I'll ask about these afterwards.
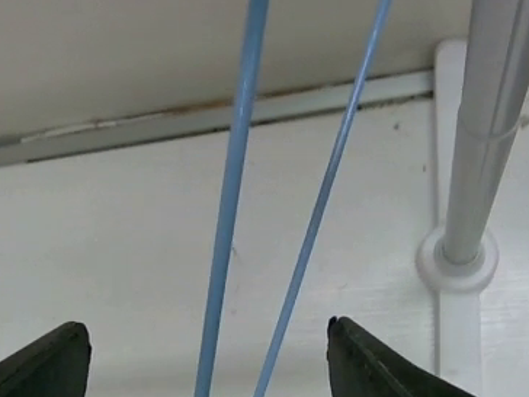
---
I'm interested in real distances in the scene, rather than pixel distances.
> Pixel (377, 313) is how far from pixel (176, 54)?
Straight line: 10.7 inches.
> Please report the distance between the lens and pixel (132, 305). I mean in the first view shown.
Maybe 20.0 inches.
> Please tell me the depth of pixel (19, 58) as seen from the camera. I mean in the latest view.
18.9 inches from the camera.
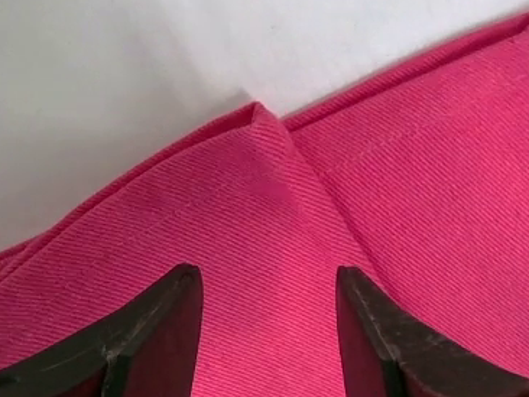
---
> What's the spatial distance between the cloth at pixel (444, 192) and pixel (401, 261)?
About 1.1 inches, straight-line.
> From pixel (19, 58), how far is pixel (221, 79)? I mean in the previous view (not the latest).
I'd say 6.9 inches.
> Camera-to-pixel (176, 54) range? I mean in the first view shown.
Pixel (176, 54) sits about 19.4 inches away.
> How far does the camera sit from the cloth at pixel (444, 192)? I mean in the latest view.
Somewhere near 7.3 inches.
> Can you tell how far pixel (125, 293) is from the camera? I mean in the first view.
About 20.2 inches from the camera.
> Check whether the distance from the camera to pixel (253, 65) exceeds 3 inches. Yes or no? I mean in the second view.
Yes
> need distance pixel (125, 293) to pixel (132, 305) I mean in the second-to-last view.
0.6 inches or so.
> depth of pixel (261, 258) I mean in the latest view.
Around 7.2 inches.
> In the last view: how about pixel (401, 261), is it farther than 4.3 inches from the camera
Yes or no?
Yes
